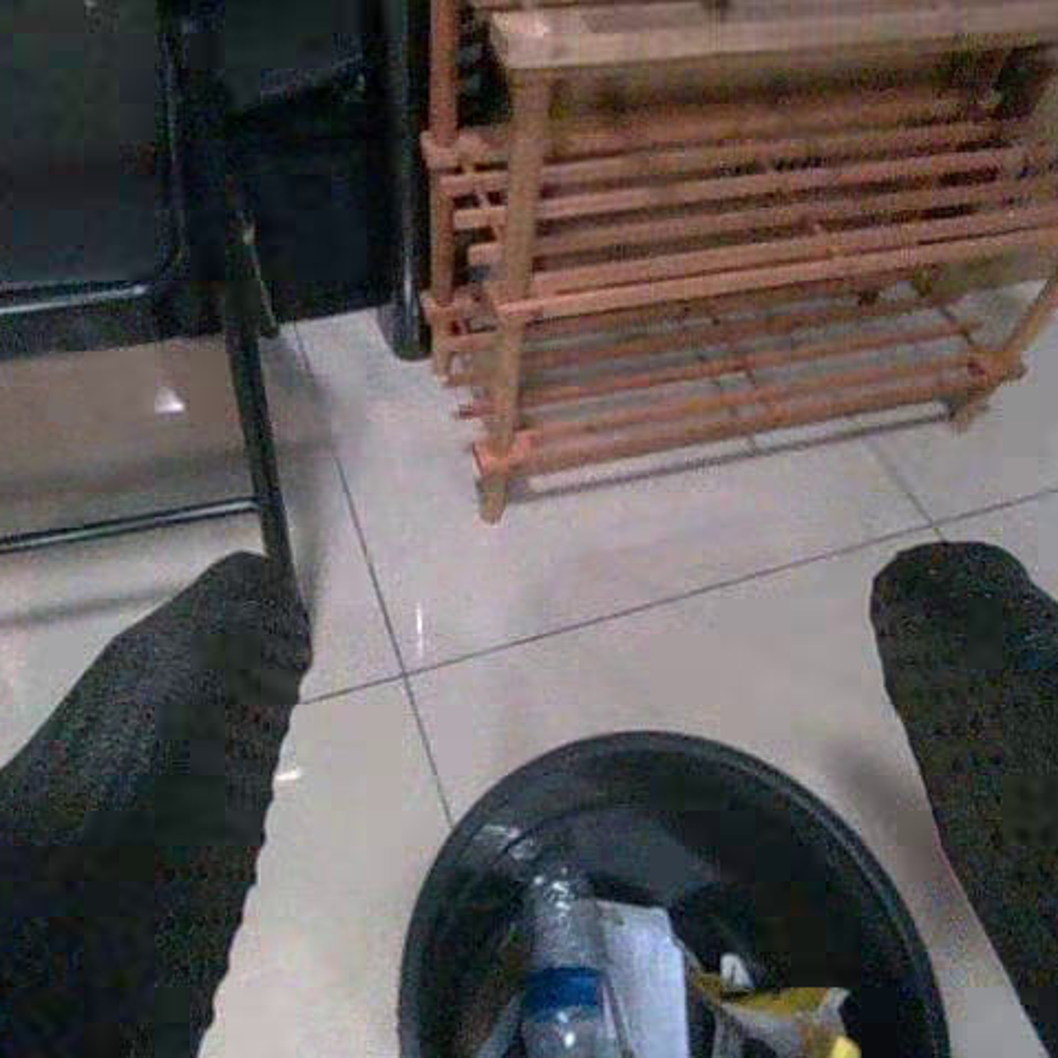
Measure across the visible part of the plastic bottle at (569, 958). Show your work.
Physical size ≈ 4.6 cm
Endpoints: (531, 958), (604, 958)
Size in the image = 604 − 531 = 73 px
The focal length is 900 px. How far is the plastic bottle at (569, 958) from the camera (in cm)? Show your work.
Depth = focal length × physical size / size in the image = 900 × 4.6 / 73 = 56.7 cm
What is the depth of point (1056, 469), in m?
0.95
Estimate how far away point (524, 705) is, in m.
0.77
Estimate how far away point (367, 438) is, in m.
0.92
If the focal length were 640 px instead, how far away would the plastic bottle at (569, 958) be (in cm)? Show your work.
Depth = focal length × physical size / size in the image = 640 × 4.6 / 73 = 40.3 cm
